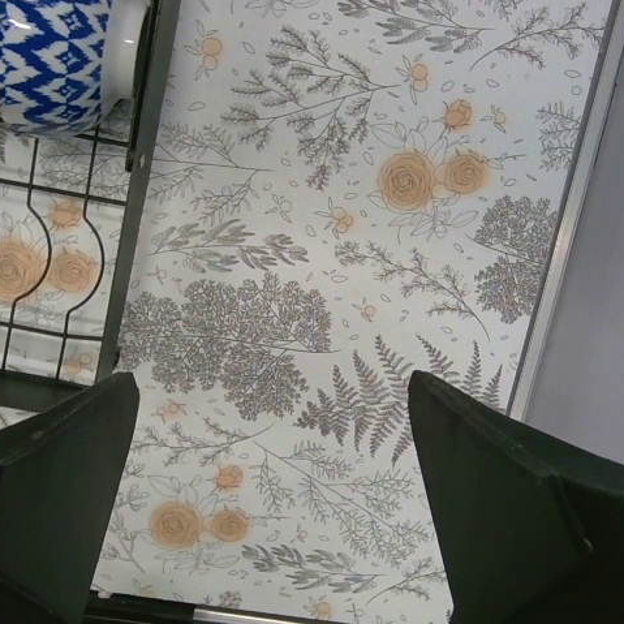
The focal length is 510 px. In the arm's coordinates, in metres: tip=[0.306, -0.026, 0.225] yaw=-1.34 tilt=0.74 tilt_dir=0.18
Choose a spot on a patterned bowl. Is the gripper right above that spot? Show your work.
Patterned bowl: at (63, 51)
Where the gripper would land: (262, 303)
Gap right in the picture ≈ -0.092 m
Gap up in the picture ≈ 0.127 m
Picture right, in the arm's axes = (cos(yaw), sin(yaw)) = (cos(-1.34), sin(-1.34)) = (0.229, -0.973)
Picture up, in the arm's axes = (-sin(yaw), cos(yaw)) = (0.973, 0.229)
Move = gap right * picture right + gap up * picture up = -0.092 * (0.229, -0.973) + 0.127 * (0.973, 0.229) = (0.103, 0.119) m
Goal = tip + move = (0.306, -0.026) + (0.103, 0.119) = (0.409, 0.093) m
Length of the move = sqrt(0.103^2 + 0.119^2) = 0.157 m
Lined up (within 0.02 m)? 0.157 >= 0.02, so no
